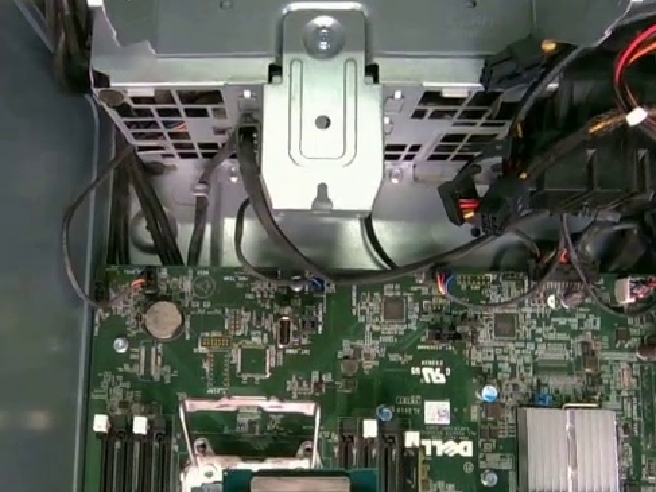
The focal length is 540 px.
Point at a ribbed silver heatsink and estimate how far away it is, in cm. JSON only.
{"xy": [570, 450], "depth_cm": 26.3}
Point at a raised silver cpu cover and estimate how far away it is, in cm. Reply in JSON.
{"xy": [251, 406], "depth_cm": 28.2}
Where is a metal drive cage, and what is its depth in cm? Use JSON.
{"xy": [325, 116], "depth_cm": 21.5}
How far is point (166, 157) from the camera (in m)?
0.303
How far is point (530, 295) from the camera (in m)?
0.273
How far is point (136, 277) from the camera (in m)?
0.293
